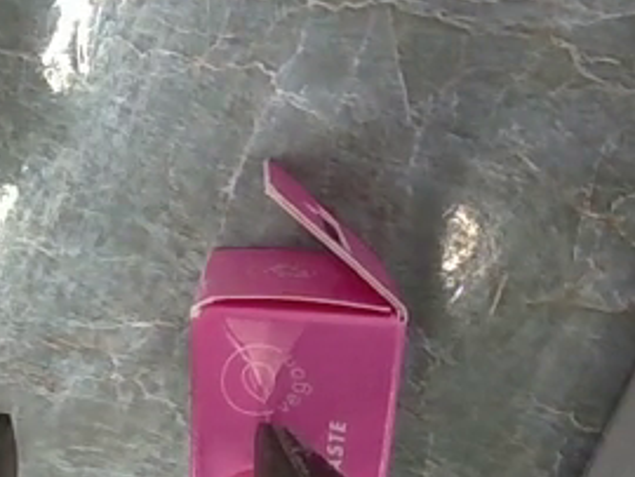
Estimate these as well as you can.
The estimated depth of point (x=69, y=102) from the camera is 17.2 cm.
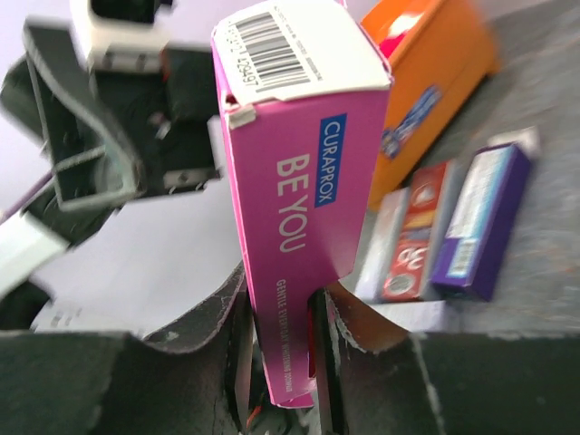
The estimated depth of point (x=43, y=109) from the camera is 18.9 cm.
